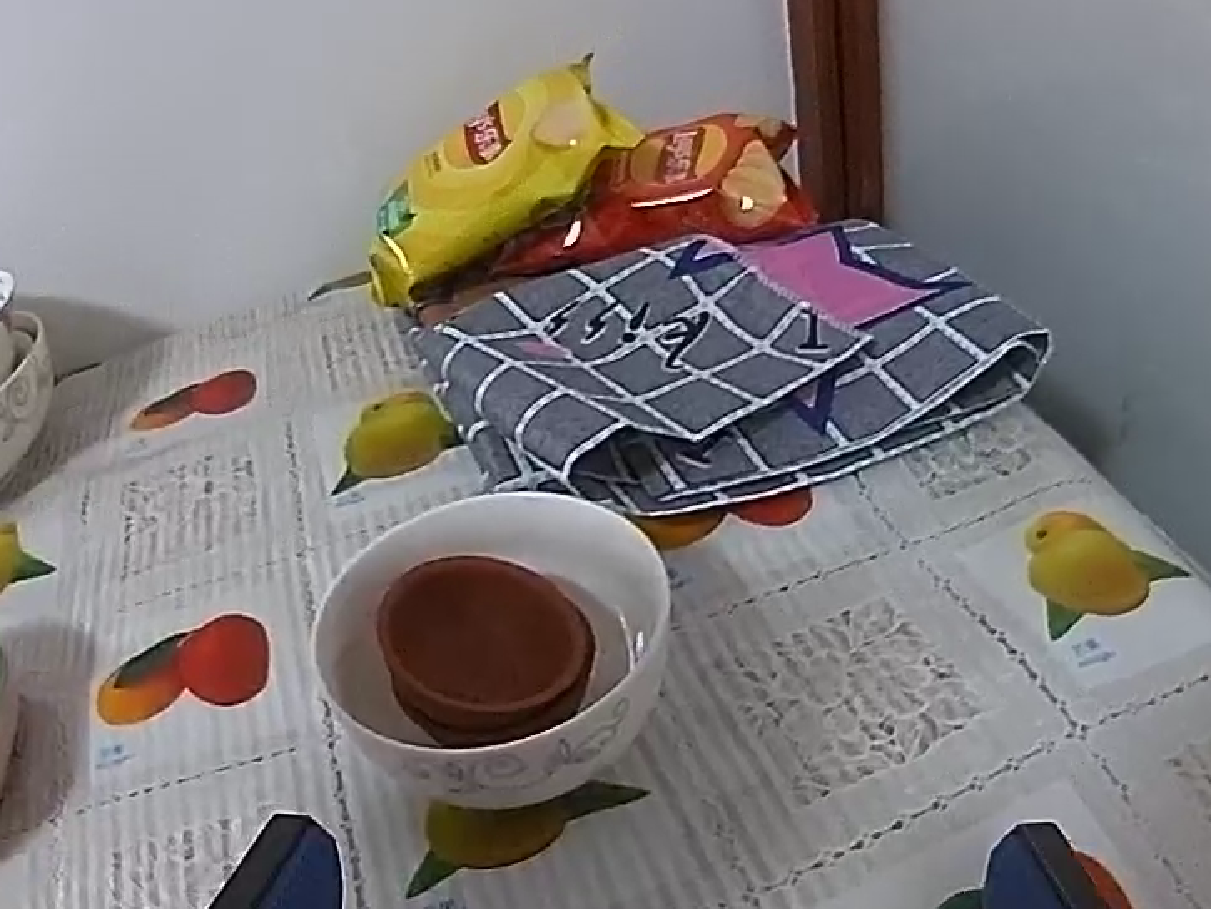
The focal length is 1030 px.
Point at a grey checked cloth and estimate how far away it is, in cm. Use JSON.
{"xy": [694, 371], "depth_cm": 47.9}
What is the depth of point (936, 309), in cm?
48.2
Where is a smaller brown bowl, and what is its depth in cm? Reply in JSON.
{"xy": [490, 650], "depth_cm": 34.3}
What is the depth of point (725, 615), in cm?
40.3
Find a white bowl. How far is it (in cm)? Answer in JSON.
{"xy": [563, 537], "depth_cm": 37.6}
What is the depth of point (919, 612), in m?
0.39
